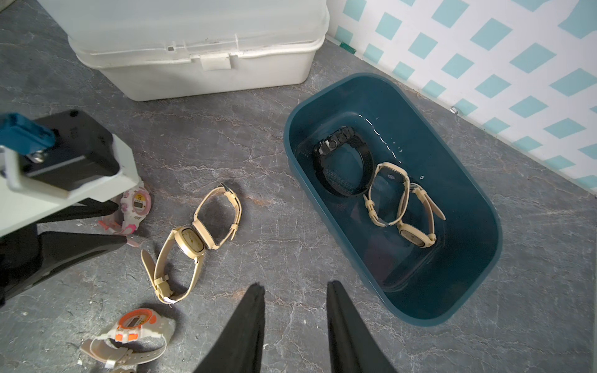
Q: Pushing the beige watch at (x=193, y=238) over toward the black watch at (x=345, y=136): left or right, camera view?
A: right
Q: After rotating the frame by 180°, which direction from the beige watch at (x=193, y=238), right or left, would you look to find the black watch at (x=345, y=136)?
A: left
